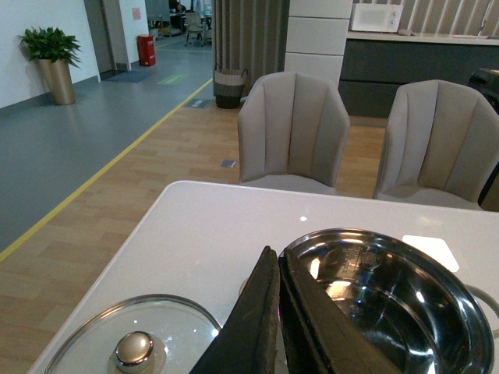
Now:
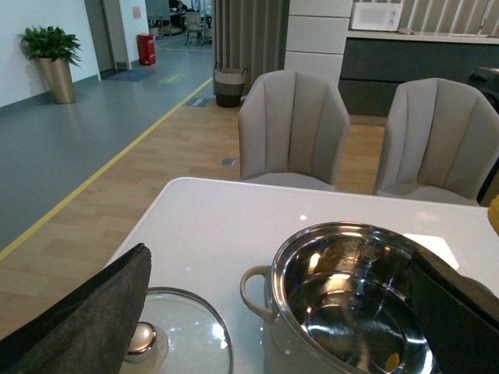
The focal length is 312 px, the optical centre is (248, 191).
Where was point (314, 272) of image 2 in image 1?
[314, 279]
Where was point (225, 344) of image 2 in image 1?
hidden
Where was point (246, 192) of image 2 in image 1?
[246, 196]
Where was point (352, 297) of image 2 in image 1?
[352, 304]
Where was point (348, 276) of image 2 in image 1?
[349, 283]
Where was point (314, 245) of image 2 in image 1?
[314, 252]
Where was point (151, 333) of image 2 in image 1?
[148, 343]
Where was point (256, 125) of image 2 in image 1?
[255, 127]
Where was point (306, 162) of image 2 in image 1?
[306, 164]
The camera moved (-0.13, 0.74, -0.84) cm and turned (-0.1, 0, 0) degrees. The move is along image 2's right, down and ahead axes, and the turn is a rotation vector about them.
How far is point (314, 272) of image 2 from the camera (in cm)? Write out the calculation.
Same point in image 1: (314, 279)
Lens distortion: small
Without the rotation = (314, 279) rotated by (0.1, 0, 0) degrees = (314, 278)
Disparity in y = 278 - 272 = 6 px, too small to triangulate
Depth ≈ 45.7 cm
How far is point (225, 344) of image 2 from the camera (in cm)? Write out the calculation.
Same point in image 1: hidden, so can't triangulate
Depth ≈ 45.0 cm
